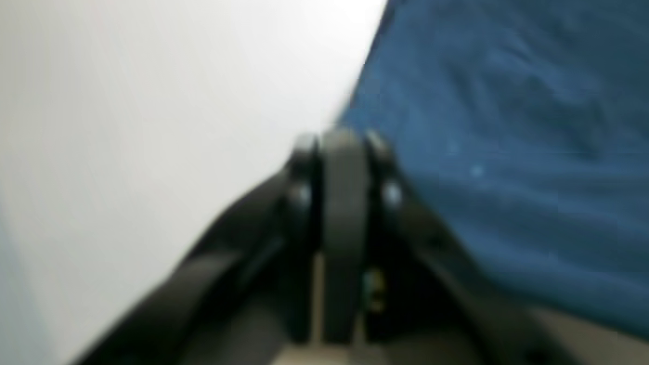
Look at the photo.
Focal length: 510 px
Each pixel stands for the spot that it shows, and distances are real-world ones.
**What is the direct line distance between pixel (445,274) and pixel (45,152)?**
It comes to 181 mm.

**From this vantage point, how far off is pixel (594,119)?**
I'd say 216 mm.

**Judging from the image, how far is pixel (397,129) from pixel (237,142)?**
approx 66 mm

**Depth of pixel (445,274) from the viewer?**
Depth: 79 mm.

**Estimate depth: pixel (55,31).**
Maybe 206 mm.

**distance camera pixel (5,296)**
198 mm or so.

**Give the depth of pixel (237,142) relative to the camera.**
About 207 mm.

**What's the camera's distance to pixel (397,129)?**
That's 210 mm.

